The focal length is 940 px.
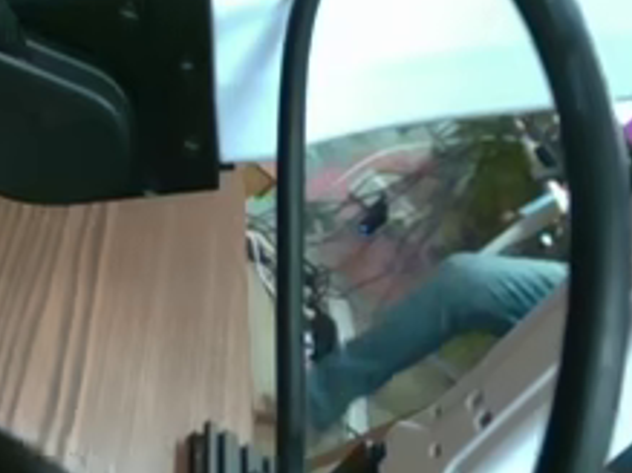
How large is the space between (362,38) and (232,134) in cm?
3.7

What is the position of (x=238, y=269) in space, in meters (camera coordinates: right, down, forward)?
(-0.066, 0.027, 0.784)

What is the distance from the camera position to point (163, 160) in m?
0.215

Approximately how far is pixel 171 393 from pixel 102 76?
1.439 ft

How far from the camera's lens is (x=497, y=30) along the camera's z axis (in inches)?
8.87

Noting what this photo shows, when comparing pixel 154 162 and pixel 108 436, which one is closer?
pixel 154 162

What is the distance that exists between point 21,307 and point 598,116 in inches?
19.41

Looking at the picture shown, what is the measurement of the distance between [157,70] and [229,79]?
0.016 metres

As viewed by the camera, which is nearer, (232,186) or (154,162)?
(154,162)

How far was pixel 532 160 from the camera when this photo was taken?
249.7 centimetres

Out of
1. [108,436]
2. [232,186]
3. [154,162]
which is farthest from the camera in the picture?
[232,186]

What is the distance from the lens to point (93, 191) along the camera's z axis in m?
0.202

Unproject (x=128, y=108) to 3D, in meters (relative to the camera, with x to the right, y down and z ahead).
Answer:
(-0.040, -0.028, 0.199)

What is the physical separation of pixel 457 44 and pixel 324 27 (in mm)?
38

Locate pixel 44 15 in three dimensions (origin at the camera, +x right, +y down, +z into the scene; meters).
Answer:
(-0.055, -0.045, 0.186)

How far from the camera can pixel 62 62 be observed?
0.187 m

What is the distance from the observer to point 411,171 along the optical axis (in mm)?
2696

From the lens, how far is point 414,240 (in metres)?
2.785

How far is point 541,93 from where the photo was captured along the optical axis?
235 mm

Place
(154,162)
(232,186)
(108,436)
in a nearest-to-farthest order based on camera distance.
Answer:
(154,162) → (108,436) → (232,186)

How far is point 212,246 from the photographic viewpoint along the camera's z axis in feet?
2.535
